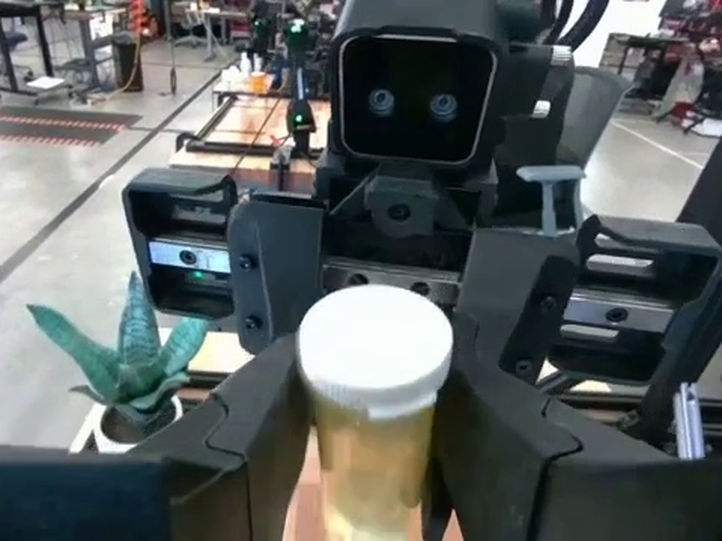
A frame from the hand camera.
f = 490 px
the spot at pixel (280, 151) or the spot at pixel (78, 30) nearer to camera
spot at pixel (280, 151)

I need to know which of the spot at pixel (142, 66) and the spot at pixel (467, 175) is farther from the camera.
spot at pixel (142, 66)

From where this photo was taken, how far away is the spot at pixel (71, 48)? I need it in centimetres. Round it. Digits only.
523

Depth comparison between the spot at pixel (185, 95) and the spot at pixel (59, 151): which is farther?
spot at pixel (185, 95)

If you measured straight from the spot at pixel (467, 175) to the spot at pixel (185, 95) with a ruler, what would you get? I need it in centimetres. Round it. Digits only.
591

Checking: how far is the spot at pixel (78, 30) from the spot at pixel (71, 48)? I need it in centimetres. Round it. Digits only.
22

